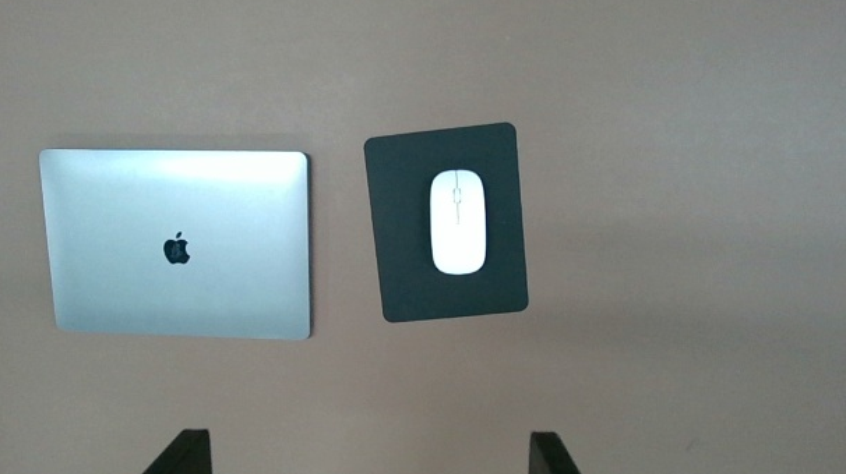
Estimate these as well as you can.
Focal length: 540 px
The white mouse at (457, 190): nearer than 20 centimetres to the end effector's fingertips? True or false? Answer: False
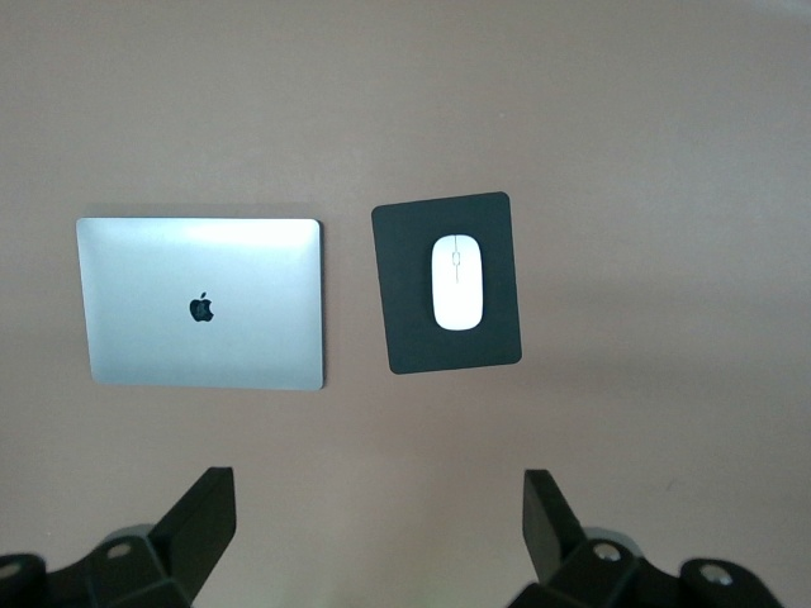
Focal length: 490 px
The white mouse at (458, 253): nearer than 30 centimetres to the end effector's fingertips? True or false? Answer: False
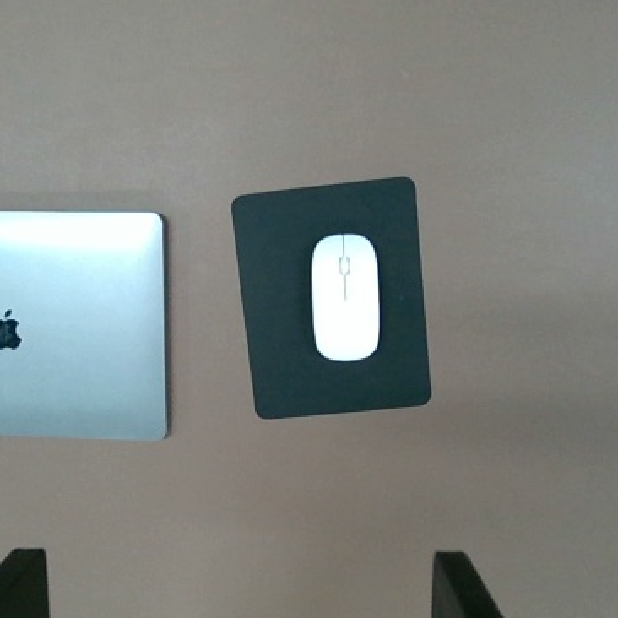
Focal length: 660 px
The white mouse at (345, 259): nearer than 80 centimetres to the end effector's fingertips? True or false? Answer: True
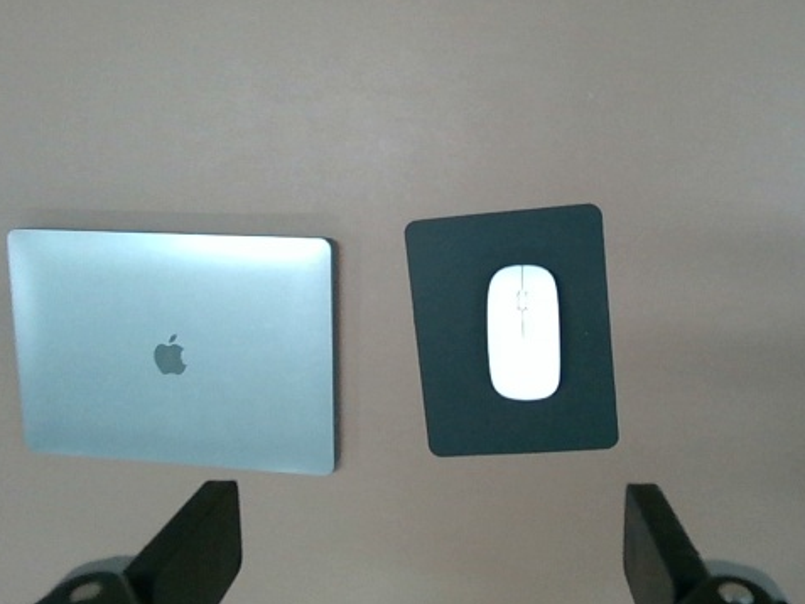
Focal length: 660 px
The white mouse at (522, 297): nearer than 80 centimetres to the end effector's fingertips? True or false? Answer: True
